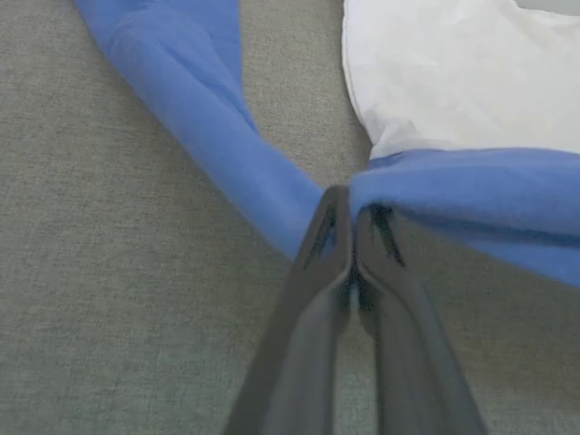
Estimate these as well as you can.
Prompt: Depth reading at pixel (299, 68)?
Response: 265 mm

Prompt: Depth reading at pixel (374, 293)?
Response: 78 mm

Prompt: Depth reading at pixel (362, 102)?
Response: 247 mm

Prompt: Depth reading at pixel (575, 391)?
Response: 193 mm

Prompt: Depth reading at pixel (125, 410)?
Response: 162 mm

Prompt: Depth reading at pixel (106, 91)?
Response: 226 mm

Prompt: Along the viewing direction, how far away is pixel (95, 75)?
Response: 232 mm

